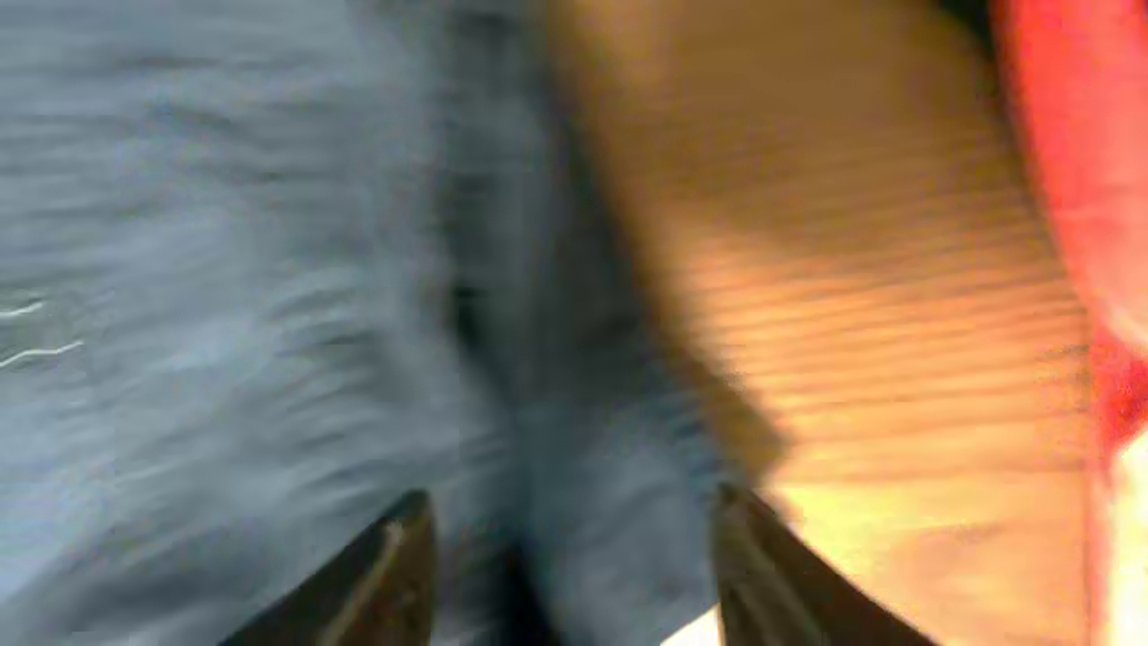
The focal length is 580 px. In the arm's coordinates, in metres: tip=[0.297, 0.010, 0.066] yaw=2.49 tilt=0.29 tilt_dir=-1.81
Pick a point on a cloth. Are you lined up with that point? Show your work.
Cloth: pixel (564, 539)
Where the gripper would land: (600, 400)
Error right in the picture ≈ -0.010 m
Error up in the picture ≈ -0.044 m
Picture right, in the arm's axes = (cos(yaw), sin(yaw)) = (cos(2.49), sin(2.49)) = (-0.795, 0.606)
Picture up, in the arm's axes = (-sin(yaw), cos(yaw)) = (-0.606, -0.795)
Move = error right * picture right + error up * picture up = -0.010 * (-0.795, 0.606) + (-0.044) * (-0.606, -0.795) = (0.035, 0.029) m
Target = tip + move = (0.297, 0.010) + (0.035, 0.029) = (0.332, 0.039) m
Distance to move = sqrt(0.035^2 + 0.029^2) = 0.045 m
Lined up (within 0.02 m)? 0.045 >= 0.02, so no
